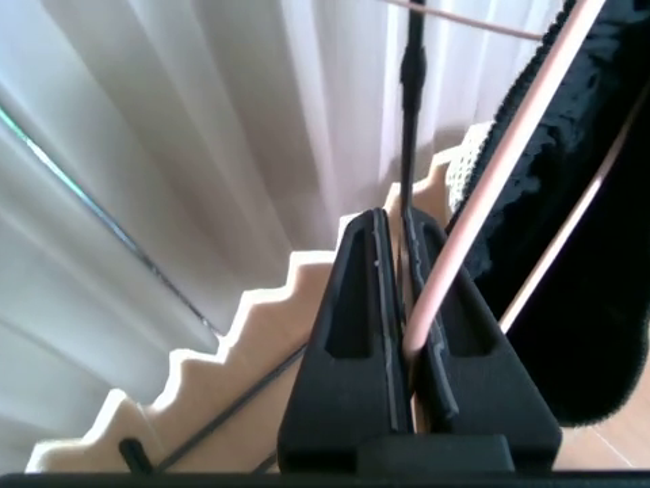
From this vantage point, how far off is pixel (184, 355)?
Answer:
approx. 1296 millimeters
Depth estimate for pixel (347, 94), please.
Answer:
approx. 1047 millimeters
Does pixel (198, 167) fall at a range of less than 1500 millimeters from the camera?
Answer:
yes
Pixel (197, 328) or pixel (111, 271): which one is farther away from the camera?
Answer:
pixel (197, 328)
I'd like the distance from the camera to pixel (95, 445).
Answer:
approx. 1216 millimeters
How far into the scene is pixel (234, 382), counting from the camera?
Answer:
approx. 1258 millimeters
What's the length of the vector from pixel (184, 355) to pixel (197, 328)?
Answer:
approx. 190 millimeters
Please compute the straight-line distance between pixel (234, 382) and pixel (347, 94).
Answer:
approx. 828 millimeters
